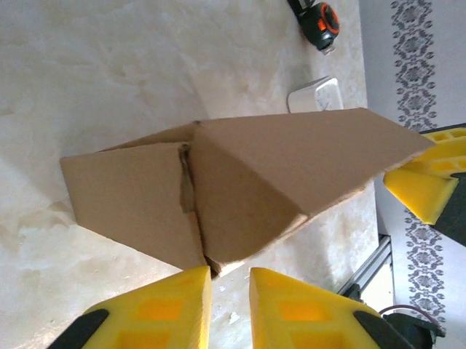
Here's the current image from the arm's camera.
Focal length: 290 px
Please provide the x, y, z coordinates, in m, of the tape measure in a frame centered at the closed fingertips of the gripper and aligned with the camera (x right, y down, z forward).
(0.123, -0.252, 0.299)
